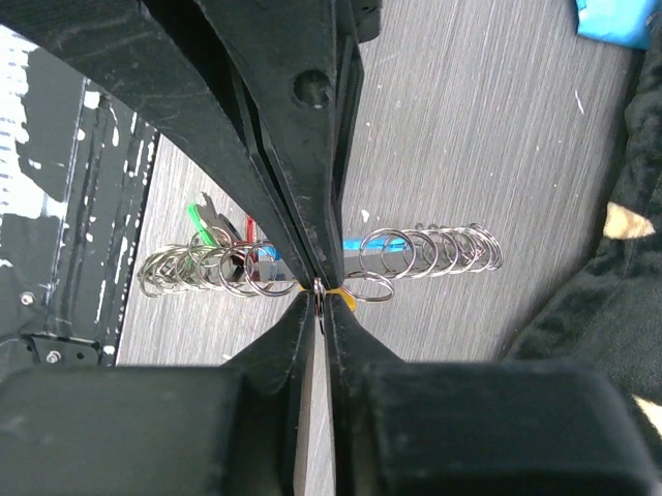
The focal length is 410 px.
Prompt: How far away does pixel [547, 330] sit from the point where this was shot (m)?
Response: Pixel [547, 330] sits about 0.370 metres away.

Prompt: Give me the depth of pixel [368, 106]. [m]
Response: About 0.366 metres.

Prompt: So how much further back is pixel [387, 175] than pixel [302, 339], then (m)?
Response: Looks like 0.280 metres.

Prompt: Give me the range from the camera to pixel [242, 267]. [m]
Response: It's roughly 0.166 metres from the lens.

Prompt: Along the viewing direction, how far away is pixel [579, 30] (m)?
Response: 0.376 metres or so.

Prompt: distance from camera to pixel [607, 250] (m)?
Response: 0.375 metres or so.

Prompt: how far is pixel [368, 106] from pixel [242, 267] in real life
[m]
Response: It's about 0.254 metres.

